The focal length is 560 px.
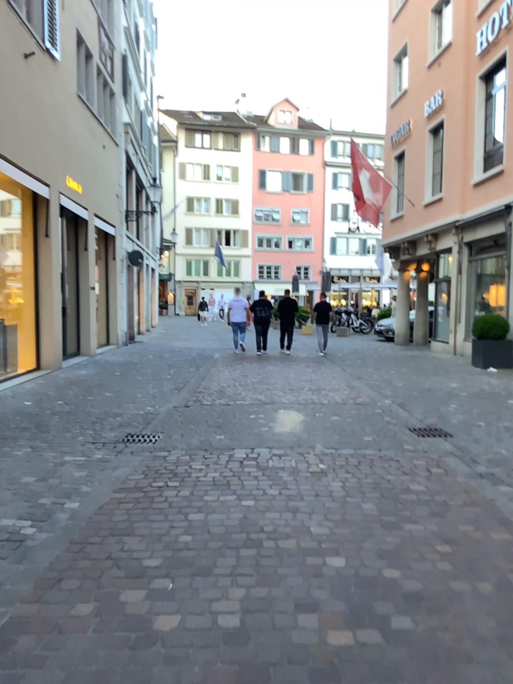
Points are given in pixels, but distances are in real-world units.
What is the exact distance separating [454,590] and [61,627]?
64.2 inches

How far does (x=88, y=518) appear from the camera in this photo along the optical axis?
3.32 m

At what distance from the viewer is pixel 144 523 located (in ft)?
10.6

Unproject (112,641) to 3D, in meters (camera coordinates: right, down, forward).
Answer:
(-0.53, 1.14, 2.09)

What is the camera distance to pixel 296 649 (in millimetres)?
2010

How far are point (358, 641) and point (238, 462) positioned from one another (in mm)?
2357

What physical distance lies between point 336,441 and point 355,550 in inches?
85.5

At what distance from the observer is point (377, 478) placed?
3.98 m

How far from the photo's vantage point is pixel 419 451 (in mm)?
4633

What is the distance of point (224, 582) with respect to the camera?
2.50 metres

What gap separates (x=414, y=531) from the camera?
3.06 m

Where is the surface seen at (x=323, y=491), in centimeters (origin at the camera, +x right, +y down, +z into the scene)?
(44, 103, 370)

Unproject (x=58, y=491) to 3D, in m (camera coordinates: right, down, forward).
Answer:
(-1.32, 1.05, 3.78)

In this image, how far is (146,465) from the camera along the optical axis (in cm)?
432

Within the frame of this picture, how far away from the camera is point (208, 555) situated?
9.12 feet
